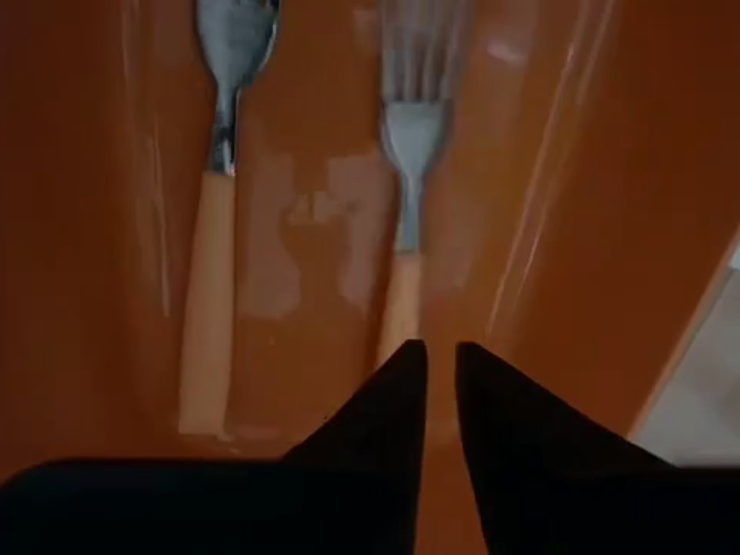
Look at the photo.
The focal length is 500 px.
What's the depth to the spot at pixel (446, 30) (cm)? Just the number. 15.8
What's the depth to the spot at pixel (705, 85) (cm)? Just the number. 12.7
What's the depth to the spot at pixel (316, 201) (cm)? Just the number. 17.9
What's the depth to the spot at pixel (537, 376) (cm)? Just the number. 19.8
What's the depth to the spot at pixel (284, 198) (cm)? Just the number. 17.7
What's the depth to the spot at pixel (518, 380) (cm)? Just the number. 8.2
